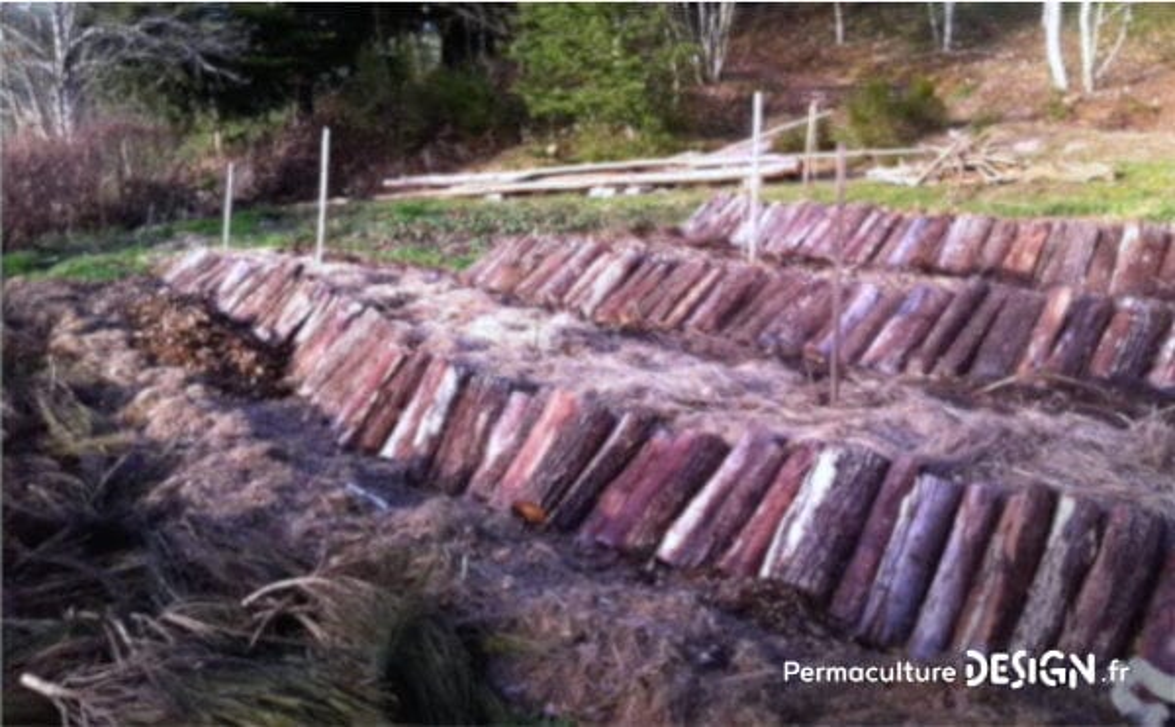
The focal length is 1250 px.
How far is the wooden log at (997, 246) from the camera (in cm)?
809.4
